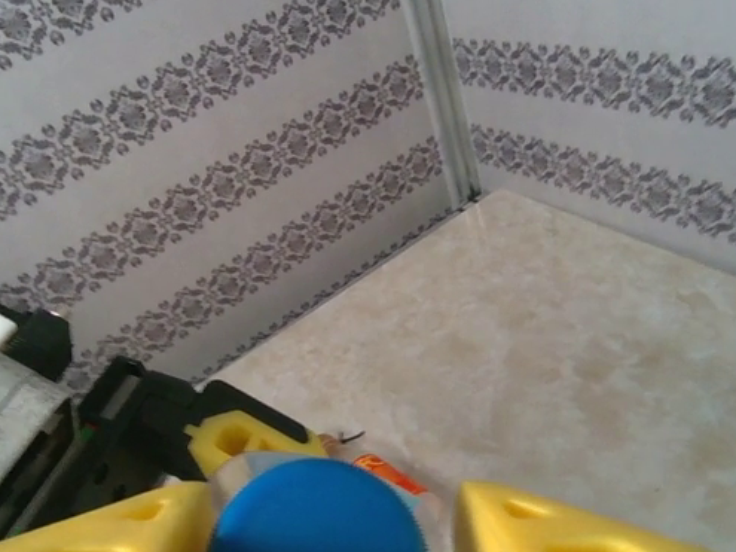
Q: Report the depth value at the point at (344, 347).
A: 30.0 inches
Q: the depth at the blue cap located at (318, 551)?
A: 3.0 inches
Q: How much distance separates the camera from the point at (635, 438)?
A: 21.6 inches
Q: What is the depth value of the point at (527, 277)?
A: 30.0 inches
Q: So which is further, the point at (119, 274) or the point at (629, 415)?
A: The point at (119, 274)
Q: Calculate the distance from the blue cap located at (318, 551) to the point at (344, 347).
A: 27.1 inches
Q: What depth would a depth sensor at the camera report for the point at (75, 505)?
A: 6.4 inches
